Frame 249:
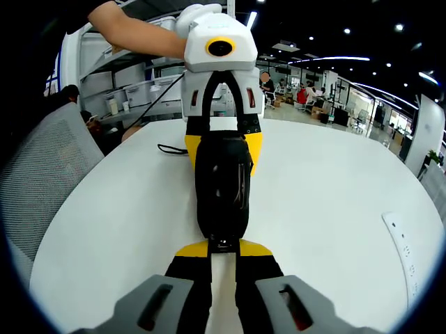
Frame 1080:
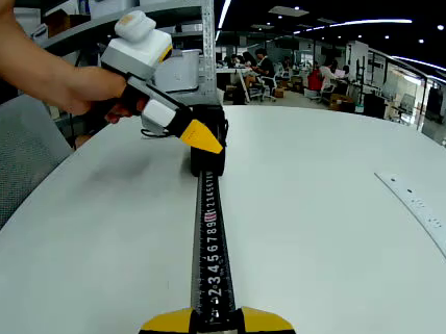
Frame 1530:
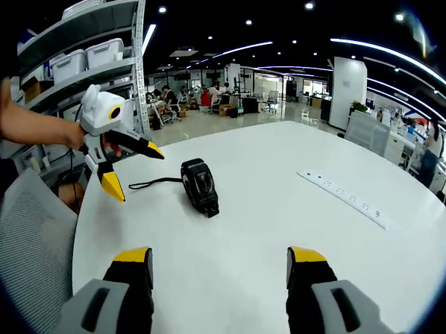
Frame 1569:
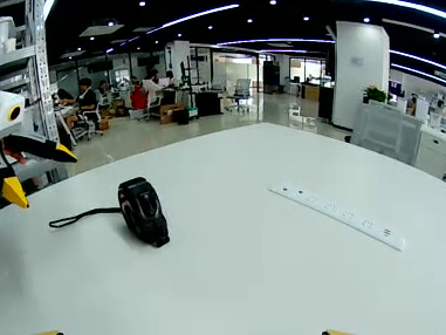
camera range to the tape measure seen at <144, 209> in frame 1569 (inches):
13
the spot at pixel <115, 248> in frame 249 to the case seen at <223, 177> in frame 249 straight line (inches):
6
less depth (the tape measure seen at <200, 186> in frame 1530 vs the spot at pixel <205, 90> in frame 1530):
tape measure seen at <200, 186> in frame 1530
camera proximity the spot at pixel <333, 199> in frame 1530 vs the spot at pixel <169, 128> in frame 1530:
spot at pixel <333, 199> in frame 1530
